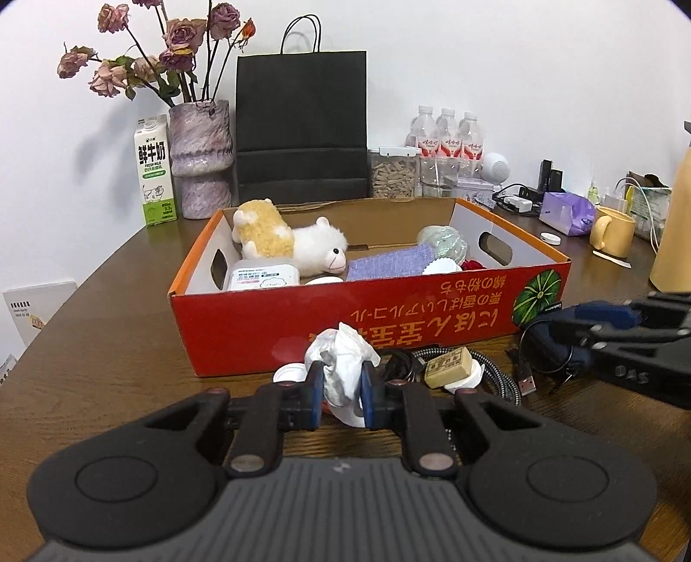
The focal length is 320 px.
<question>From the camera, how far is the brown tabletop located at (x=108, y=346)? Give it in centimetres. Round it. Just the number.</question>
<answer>25</answer>
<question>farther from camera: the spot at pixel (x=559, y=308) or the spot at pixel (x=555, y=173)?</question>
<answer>spot at pixel (x=555, y=173)</answer>
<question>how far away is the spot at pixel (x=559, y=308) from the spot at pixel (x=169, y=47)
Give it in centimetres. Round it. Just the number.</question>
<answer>65</answer>
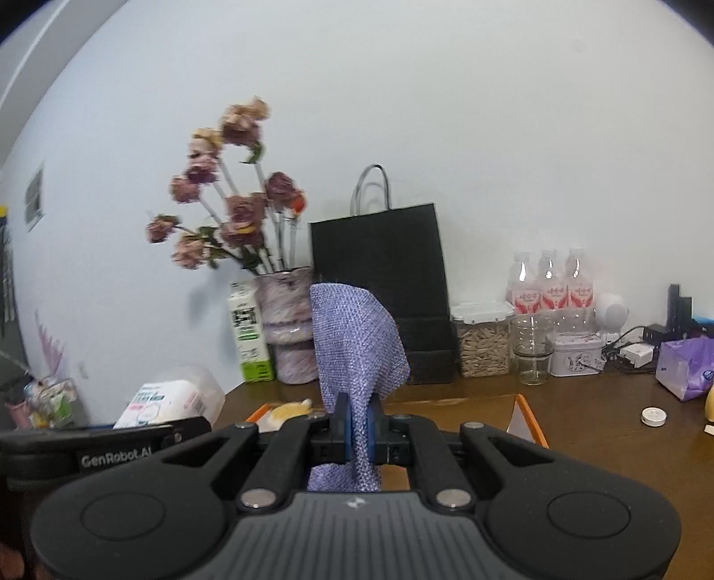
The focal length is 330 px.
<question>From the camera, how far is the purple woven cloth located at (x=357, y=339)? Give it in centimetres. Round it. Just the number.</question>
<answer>14</answer>
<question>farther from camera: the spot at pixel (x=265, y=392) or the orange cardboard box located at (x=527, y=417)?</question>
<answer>spot at pixel (x=265, y=392)</answer>
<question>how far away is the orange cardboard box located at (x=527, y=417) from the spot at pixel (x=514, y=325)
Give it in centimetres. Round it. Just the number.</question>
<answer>29</answer>
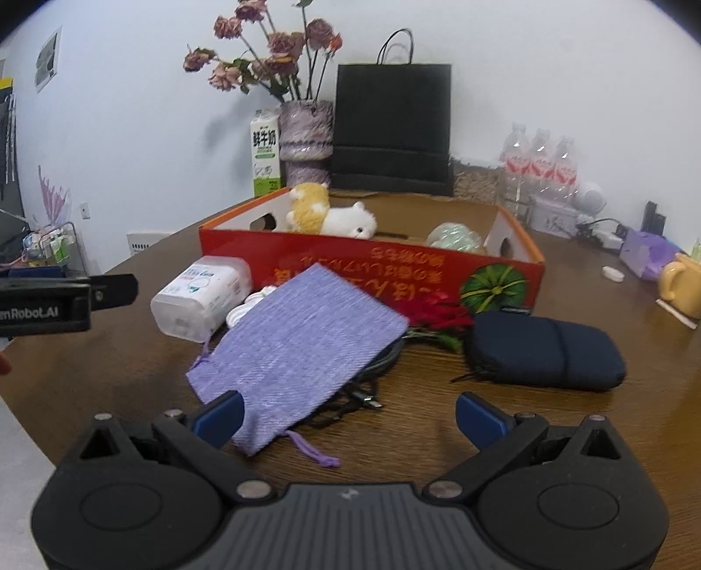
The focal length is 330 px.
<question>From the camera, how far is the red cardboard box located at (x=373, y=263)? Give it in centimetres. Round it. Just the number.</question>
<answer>27</answer>
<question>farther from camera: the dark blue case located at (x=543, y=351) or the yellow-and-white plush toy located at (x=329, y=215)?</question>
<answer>yellow-and-white plush toy</answer>
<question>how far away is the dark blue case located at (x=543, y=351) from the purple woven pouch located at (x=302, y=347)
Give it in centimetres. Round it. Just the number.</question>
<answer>17</answer>
